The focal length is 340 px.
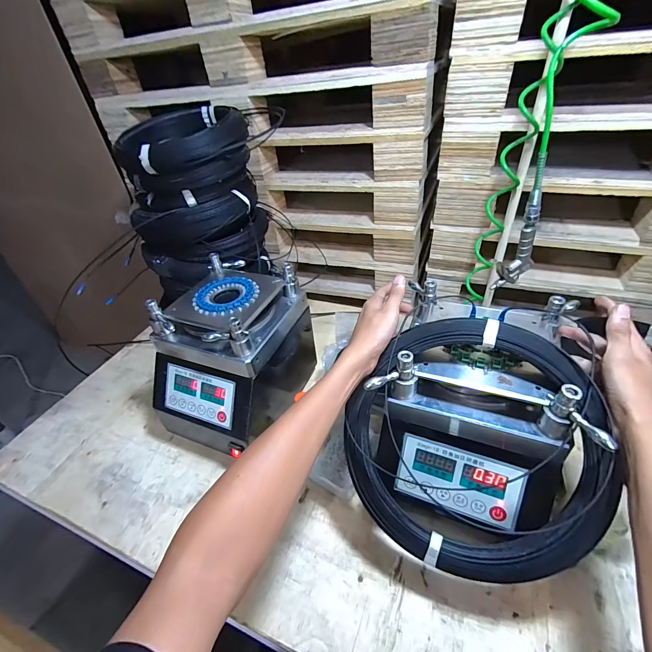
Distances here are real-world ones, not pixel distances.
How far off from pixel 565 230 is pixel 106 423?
3.853 ft

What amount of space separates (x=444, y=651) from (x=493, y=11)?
1025 mm

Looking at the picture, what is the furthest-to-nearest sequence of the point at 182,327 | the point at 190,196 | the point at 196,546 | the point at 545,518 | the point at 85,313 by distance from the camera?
the point at 85,313, the point at 190,196, the point at 182,327, the point at 545,518, the point at 196,546

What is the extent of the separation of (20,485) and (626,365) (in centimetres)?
101.6

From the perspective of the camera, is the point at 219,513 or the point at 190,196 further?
the point at 190,196

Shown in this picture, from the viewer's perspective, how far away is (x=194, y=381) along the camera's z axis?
0.606 meters

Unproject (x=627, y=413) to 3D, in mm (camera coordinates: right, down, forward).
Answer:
(297, 86, 332)

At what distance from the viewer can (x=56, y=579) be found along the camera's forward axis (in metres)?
1.186

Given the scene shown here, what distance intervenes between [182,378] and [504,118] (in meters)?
0.835

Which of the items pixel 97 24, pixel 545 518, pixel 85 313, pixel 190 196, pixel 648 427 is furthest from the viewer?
pixel 85 313

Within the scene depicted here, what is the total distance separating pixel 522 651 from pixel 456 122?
914 mm

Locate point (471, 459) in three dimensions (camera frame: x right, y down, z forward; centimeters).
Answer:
(19.0, 17.5, 44.0)

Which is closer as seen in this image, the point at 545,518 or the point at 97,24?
the point at 545,518

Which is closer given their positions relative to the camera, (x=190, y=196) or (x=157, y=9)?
(x=190, y=196)

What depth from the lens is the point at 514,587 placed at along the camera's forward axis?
47.5cm

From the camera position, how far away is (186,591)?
24.0cm

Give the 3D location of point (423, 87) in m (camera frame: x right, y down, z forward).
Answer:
(0.213, -0.517, 0.732)

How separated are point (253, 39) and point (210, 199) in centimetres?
43.0

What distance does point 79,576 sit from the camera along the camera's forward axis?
3.975 feet

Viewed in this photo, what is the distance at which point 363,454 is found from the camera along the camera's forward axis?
46.6cm

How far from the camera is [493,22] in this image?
2.054ft

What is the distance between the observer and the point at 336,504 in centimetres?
57.6

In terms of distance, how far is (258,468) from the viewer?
12.28 inches
